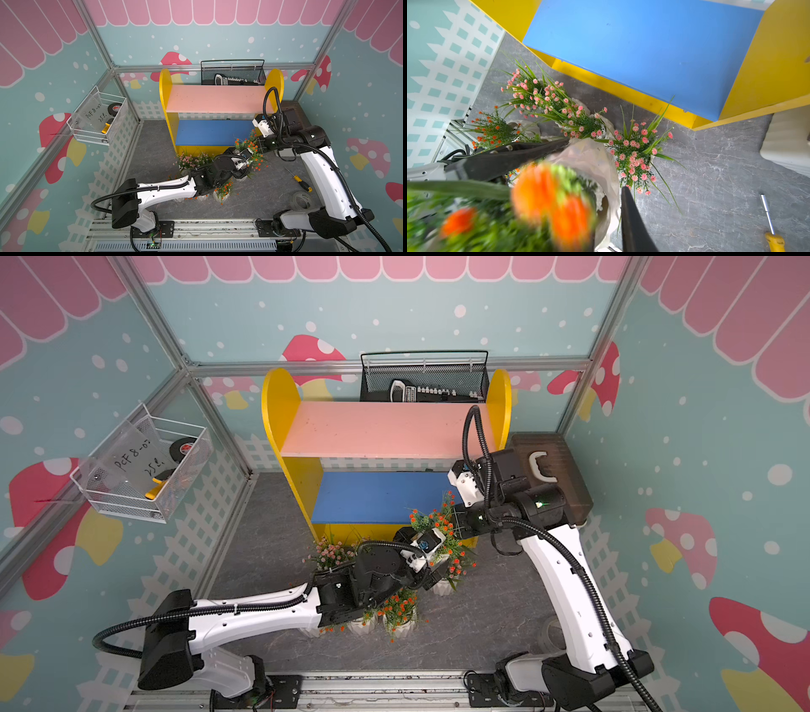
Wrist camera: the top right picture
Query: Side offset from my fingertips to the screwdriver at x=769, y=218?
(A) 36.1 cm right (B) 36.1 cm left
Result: (A)
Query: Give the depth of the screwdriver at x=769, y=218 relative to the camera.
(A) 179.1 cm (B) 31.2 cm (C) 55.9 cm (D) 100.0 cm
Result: (B)
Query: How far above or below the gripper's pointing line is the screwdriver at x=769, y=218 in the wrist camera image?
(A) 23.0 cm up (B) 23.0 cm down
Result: (B)
